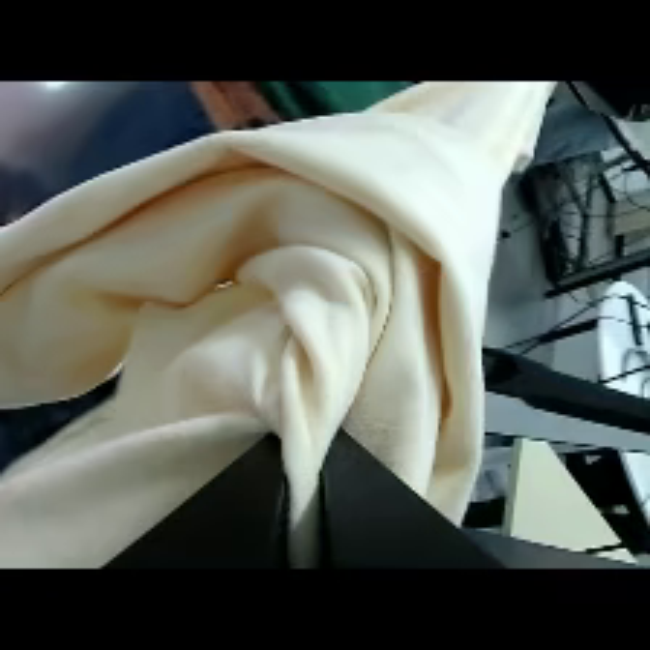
**Question:** Depth to the spot at pixel (123, 152), please. Use cm.
**Answer:** roughly 58.7 centimeters

**Question:** Guess how far the spot at pixel (108, 126) is from the lens. Use cm.
**Answer:** roughly 57.9 centimeters

**Question:** Say the depth of the spot at pixel (187, 123). Use cm.
**Answer:** roughly 65.1 centimeters

**Question:** Find the distance between the spot at pixel (184, 100) and the camera. Use cm.
**Answer:** roughly 65.2 centimeters

**Question:** Distance of the spot at pixel (76, 181) relative to the spot at pixel (100, 100) in cm?
**Answer:** roughly 8.0 centimeters

